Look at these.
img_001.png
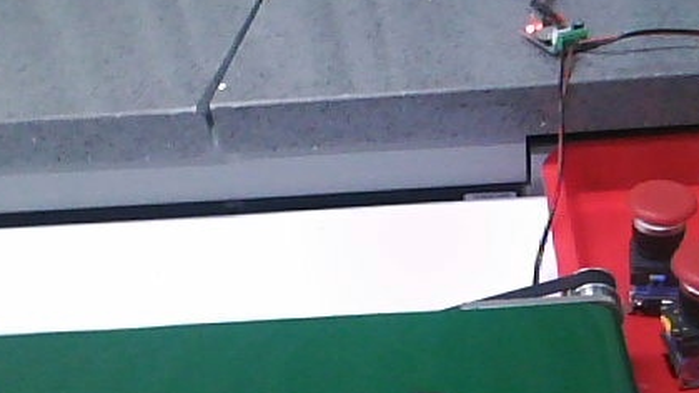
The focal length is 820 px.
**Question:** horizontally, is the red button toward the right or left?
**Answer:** right

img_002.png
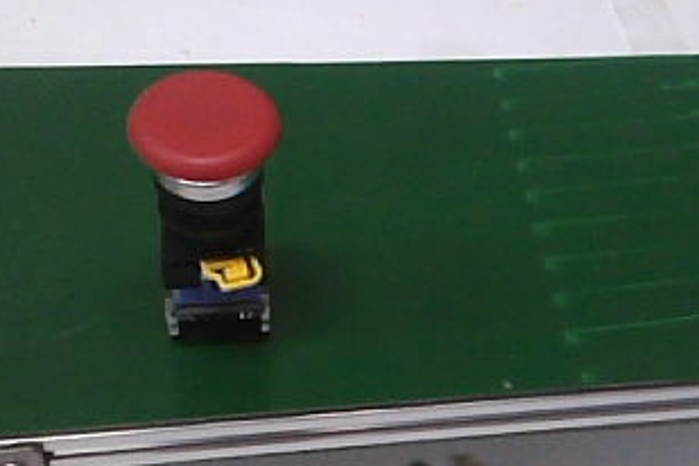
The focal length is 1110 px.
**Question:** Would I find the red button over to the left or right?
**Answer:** left

